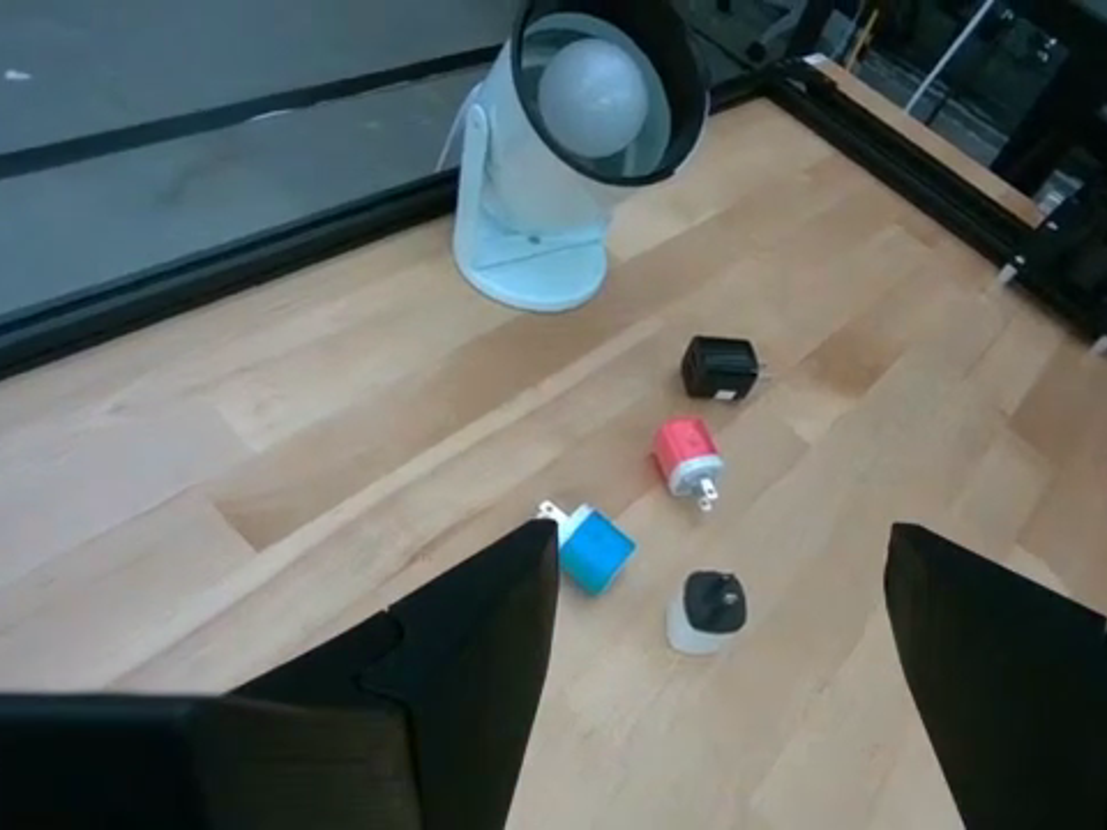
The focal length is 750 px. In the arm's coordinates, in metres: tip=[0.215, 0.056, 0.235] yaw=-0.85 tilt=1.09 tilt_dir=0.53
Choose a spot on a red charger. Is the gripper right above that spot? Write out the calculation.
Red charger: pixel (686, 453)
Going straight down, the gripper lands: below the picture
Error right in the picture: about 0.087 m
Error up in the picture: about 0.203 m
Picture right, in the arm's axes = (cos(yaw), sin(yaw)) = (cos(-0.85), sin(-0.85)) = (0.660, -0.751)
Picture up, in the arm's axes = (-sin(yaw), cos(yaw)) = (0.751, 0.660)
Move = error right * picture right + error up * picture up = 0.087 * (0.660, -0.751) + 0.203 * (0.751, 0.660) = (0.210, 0.069) m
Target = tip + move = (0.215, 0.056) + (0.210, 0.069) = (0.425, 0.125) m
Length of the move = sqrt(0.210^2 + 0.069^2) = 0.221 m
Lined up (within 0.02 m)? 0.221 >= 0.02, so no
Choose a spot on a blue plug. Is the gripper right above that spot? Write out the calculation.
Blue plug: pixel (593, 552)
Going straight down, the gripper lands: below the picture
Error right in the picture: about 0.037 m
Error up in the picture: about 0.130 m
Picture right, in the arm's axes = (cos(yaw), sin(yaw)) = (cos(-0.85), sin(-0.85)) = (0.660, -0.751)
Picture up, in the arm's axes = (-sin(yaw), cos(yaw)) = (0.751, 0.660)
Move = error right * picture right + error up * picture up = 0.037 * (0.660, -0.751) + 0.130 * (0.751, 0.660) = (0.122, 0.058) m
Target = tip + move = (0.215, 0.056) + (0.122, 0.058) = (0.337, 0.114) m
Length of the move = sqrt(0.122^2 + 0.058^2) = 0.135 m
Lined up (within 0.02 m)? 0.135 >= 0.02, so no
